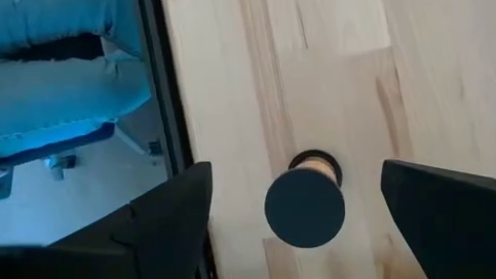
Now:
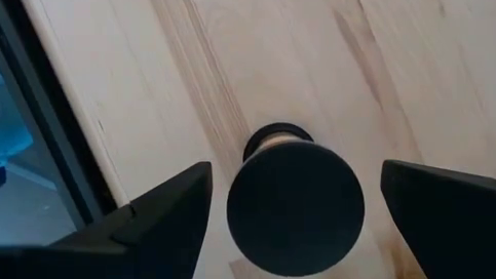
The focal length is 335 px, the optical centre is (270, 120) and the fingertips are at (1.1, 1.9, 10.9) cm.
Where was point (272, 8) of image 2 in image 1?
[331, 67]
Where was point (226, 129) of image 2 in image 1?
[280, 145]
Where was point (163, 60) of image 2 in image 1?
[248, 87]
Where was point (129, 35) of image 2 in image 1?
[230, 67]
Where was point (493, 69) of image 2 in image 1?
out of view
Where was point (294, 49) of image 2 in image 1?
[340, 99]
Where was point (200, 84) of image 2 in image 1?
[269, 108]
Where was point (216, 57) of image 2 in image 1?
[283, 93]
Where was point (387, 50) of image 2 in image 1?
[411, 112]
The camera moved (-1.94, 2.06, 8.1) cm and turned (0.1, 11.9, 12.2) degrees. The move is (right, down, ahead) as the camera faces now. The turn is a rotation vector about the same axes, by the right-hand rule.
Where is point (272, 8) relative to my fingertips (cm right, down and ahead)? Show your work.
Match in image 1: (331, 67)
Lens distortion: small
With the camera's turn undone = (331, 67) rotated by (-0.1, -11.9, -12.2) degrees = (249, 64)
Disparity in y = 64 - 8 = 56 px
Pixels from centre = 64 - 120 = -56 px
Depth = (focal length × move down - pixels from centre × move ahead) / disparity = (335 × 2.06 - (-56) × 8.1) / 56 = (690.1 - (-453.6)) / 56 = 1143.7 / 56 = 20.4 cm
Right of the camera = (x - centre x) × depth / focal length = (272 - 270) × 20.4 / 335 = 0.1 cm
Down from the camera = (y - centre y) × depth / focal length = (8 - 120) × 20.4 / 335 = -6.8 cm
Offset = (right, down, depth) - fingertips = (0.1, -6.8, 20.4) - (1.1, 1.9, 10.9) = (-1.0, -8.7, 9.5) cm
If I closed now, would that point be between the fingertips? no
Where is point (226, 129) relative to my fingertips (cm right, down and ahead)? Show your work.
Match in image 1: (280, 145)
Lens distortion: small
With the camera's turn undone = (280, 145) rotated by (-0.1, -11.9, -12.2) degrees = (216, 151)
Disparity in y = 151 - 129 = 22 px
Pixels from centre = 151 - 120 = 31 px
Depth = (focal length × move down - pixels from centre × move ahead) / disparity = (335 × 2.06 - 31 × 8.1) / 22 = (690.1 - 251.1) / 22 = 439 / 22 = 20.0 cm
Right of the camera = (x - centre x) × depth / focal length = (226 - 270) × 20.0 / 335 = -2.6 cm
Down from the camera = (y - centre y) × depth / focal length = (129 - 120) × 20.0 / 335 = 0.5 cm
Offset = (right, down, depth) - fingertips = (-2.6, 0.5, 20.0) - (1.1, 1.9, 10.9) = (-3.7, -1.4, 9.1) cm
If I closed now, would that point be between the fingertips? no
